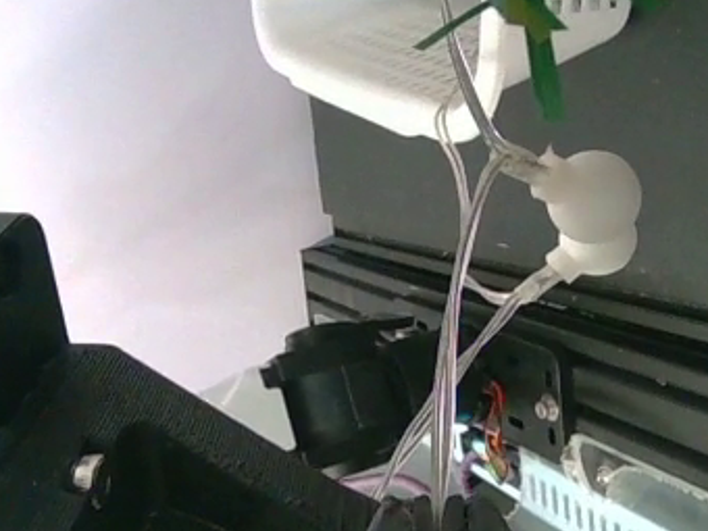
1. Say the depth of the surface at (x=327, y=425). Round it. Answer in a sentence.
The distance from the camera to the surface at (x=327, y=425) is 18 inches.
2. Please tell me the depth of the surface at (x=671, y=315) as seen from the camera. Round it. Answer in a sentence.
Looking through the camera, the surface at (x=671, y=315) is about 15 inches away.
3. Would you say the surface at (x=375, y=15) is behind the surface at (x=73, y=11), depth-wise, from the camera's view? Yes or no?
no
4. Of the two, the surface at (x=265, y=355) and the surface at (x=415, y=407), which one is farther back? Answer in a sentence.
As for the surface at (x=265, y=355) and the surface at (x=415, y=407), the farther away is the surface at (x=265, y=355).
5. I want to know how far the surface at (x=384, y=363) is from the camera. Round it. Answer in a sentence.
From where the picture was taken, the surface at (x=384, y=363) is about 19 inches away.
